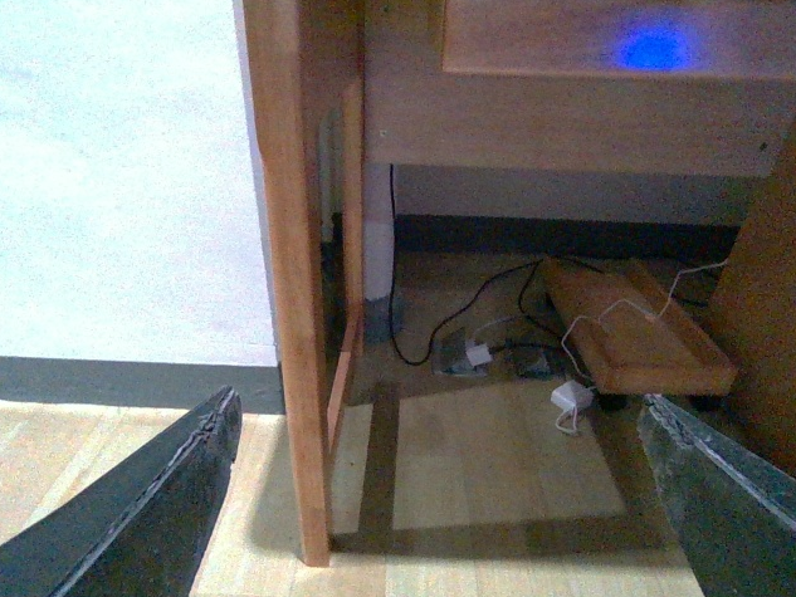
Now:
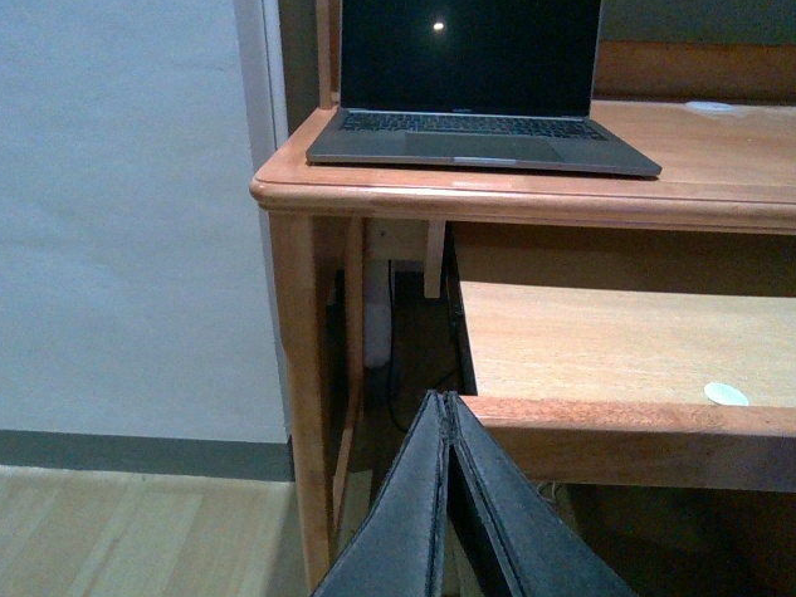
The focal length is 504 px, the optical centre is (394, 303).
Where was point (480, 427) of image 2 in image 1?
on the gripper
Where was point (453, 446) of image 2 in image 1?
on the gripper
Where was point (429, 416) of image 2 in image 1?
on the gripper
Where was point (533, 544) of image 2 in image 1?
on the gripper
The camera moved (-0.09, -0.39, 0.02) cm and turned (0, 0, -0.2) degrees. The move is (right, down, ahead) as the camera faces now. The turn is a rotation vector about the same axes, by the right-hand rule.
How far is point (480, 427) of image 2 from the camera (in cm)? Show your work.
Same point in image 1: it moves with the camera, so can't triangulate
Estimated depth ≈ 8.7 cm
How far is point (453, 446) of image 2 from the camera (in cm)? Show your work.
Same point in image 1: it moves with the camera, so can't triangulate
Estimated depth ≈ 8.2 cm
